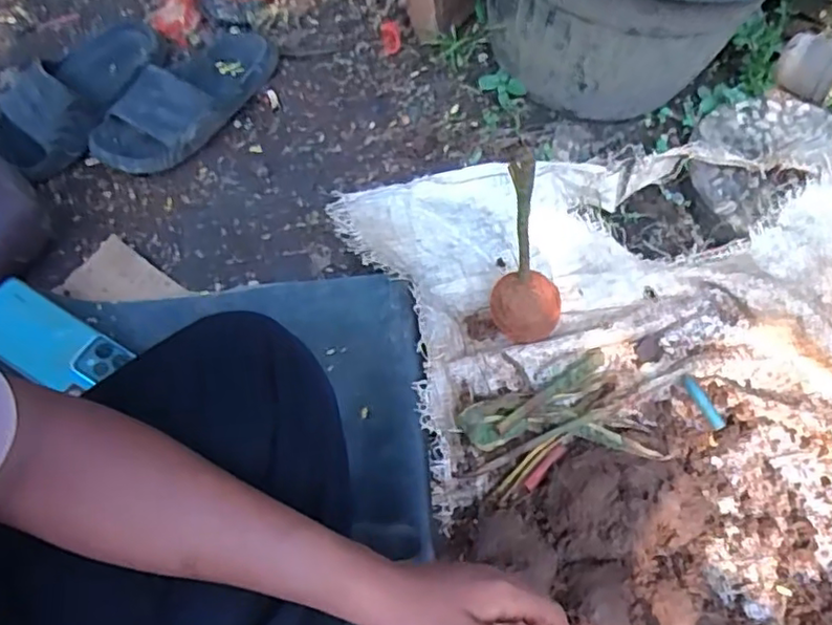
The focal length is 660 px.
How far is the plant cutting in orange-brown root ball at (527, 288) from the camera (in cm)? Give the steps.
Opposite edges: (511, 162), (543, 339)
Physical size across the view ≈ 17.4 cm
Apparent size = √((543 − 511)² + (339 − 162)²) = 180 px
Distance from the camera = focal length × physical size ÷ apparent size = 660 × 17.4 ÷ 180 = 63.8 cm
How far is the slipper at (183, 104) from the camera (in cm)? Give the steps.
Opposite edges: (252, 32), (117, 169)
Physical size across the view ≈ 24.5 cm
Apparent size = √((252 − 117)² + (169 − 32)²) = 192 px
Distance from the camera = focal length × physical size ÷ apparent size = 660 × 24.5 ÷ 192 = 84.2 cm
